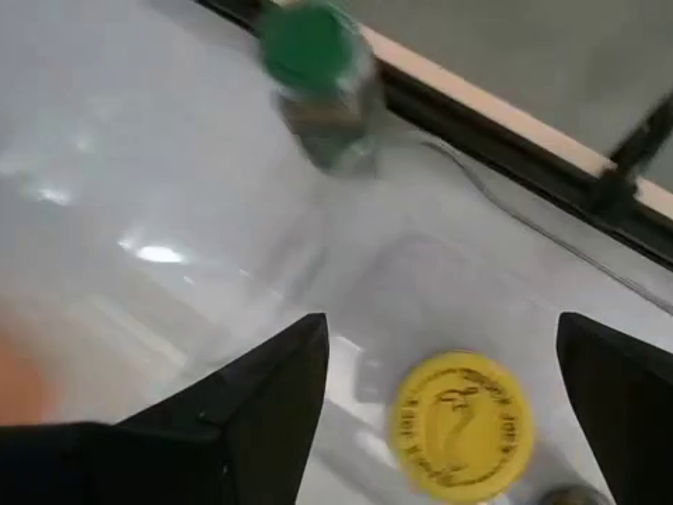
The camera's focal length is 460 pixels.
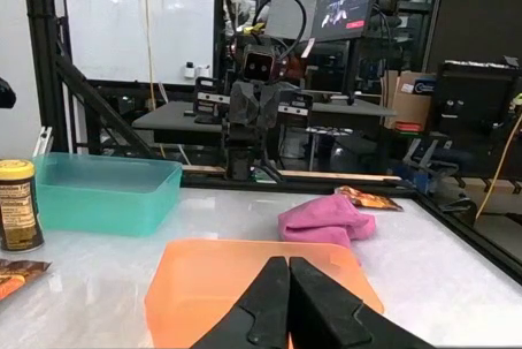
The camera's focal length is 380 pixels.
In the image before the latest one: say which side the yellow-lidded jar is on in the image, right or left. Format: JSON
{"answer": "right"}
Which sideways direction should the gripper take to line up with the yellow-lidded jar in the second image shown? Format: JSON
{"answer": "left"}
